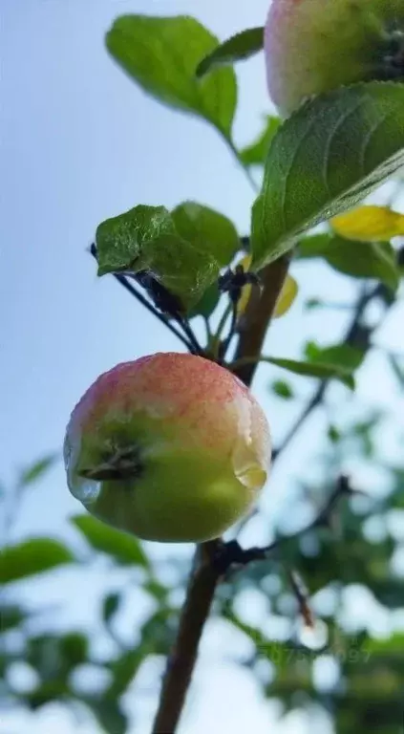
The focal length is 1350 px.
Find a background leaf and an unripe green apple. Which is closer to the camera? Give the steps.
Background leaf: at (175, 65), depth ≈ 41.0 cm
Unripe green apple: at (167, 448), depth ≈ 28.9 cm
Compare the depths: 28.9 < 41.0
Answer: unripe green apple
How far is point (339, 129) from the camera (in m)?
0.31
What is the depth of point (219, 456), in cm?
28.9
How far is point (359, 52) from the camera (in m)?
0.33
